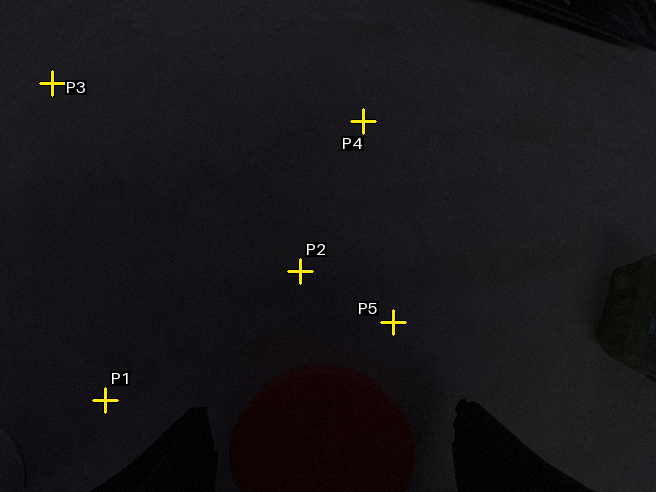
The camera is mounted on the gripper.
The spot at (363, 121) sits 5.0 inches from the camera.
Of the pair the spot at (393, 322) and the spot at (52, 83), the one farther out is the spot at (52, 83).
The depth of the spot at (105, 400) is 4.1 inches.
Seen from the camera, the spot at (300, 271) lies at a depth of 4.5 inches.
